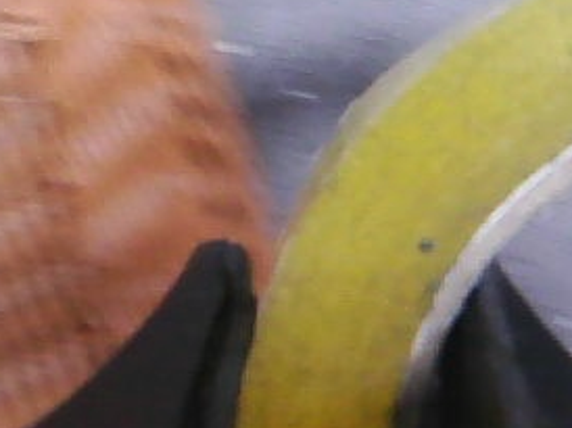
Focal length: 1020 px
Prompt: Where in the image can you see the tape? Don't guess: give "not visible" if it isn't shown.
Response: (x=564, y=266)

